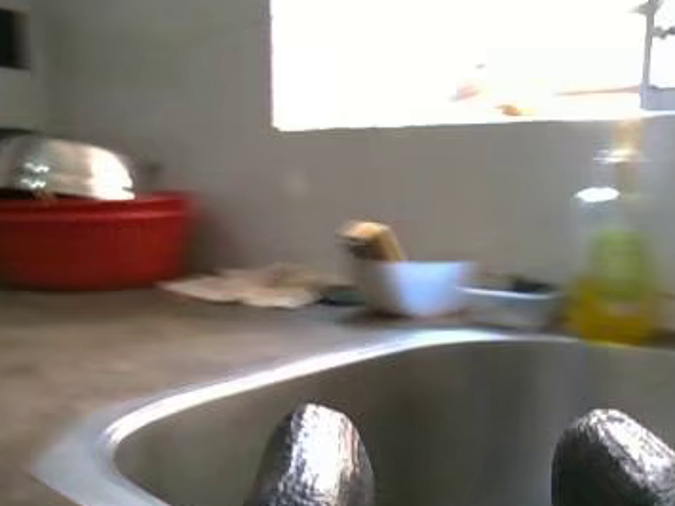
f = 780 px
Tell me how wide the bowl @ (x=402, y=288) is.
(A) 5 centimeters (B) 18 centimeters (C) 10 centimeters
(A)
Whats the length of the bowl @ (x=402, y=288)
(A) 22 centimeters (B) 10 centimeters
(B)
